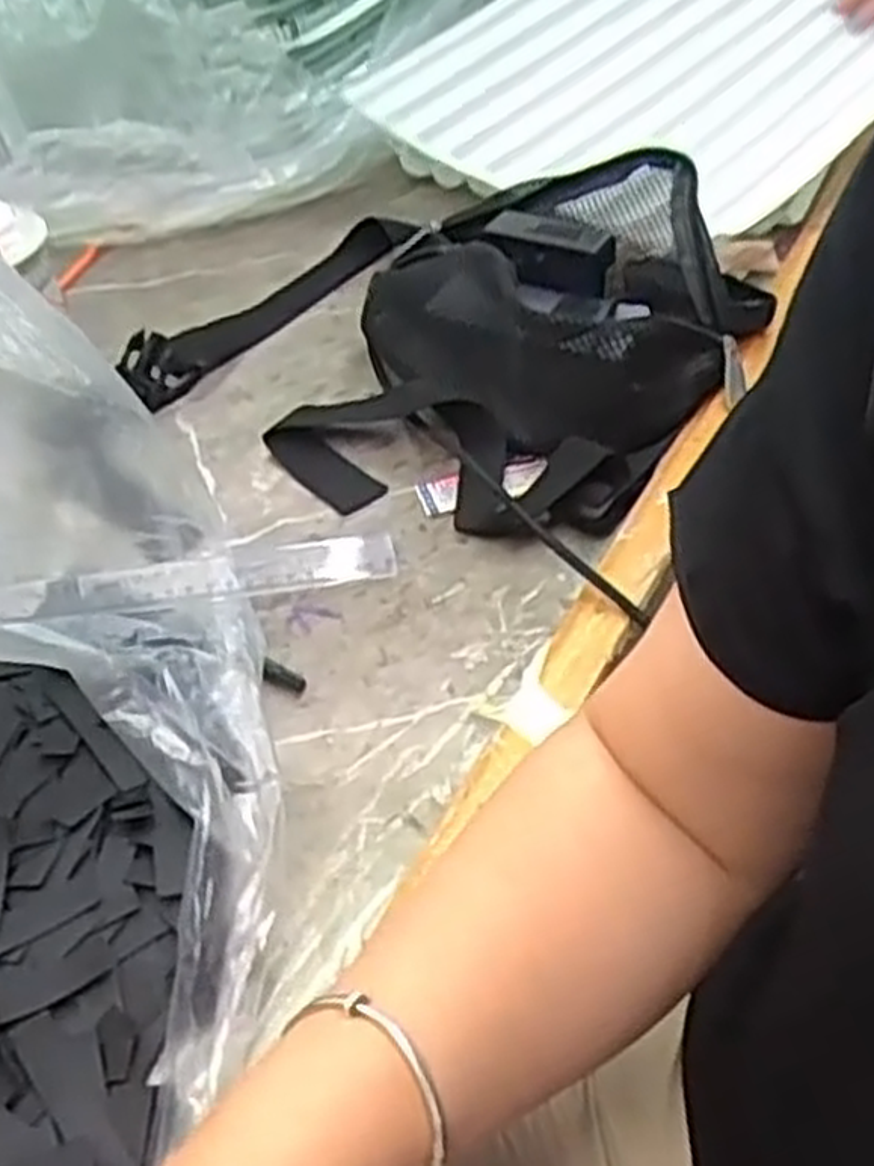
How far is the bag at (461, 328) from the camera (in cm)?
69.1
